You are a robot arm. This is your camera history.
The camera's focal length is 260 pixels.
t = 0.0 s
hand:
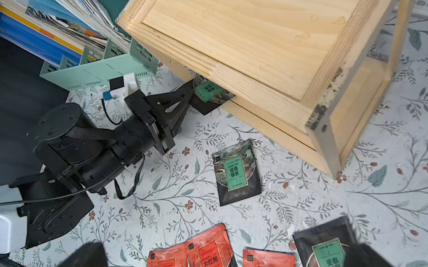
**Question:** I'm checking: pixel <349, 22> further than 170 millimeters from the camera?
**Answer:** Yes.

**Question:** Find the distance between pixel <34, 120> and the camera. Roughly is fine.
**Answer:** 743 millimeters.

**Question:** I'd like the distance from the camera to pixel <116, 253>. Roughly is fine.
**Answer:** 527 millimeters.

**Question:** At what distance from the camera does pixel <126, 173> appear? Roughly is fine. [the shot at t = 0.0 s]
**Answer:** 576 millimeters.

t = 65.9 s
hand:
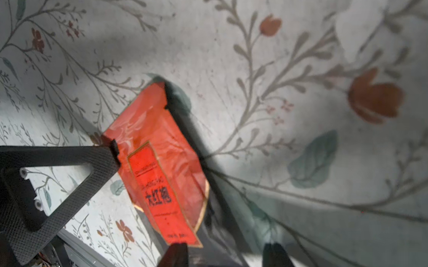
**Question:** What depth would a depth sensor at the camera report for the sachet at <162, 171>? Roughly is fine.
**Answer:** 117 millimeters.

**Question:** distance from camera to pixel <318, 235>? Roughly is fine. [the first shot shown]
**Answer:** 367 millimeters.

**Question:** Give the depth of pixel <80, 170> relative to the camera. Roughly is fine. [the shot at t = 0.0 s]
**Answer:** 364 millimeters.

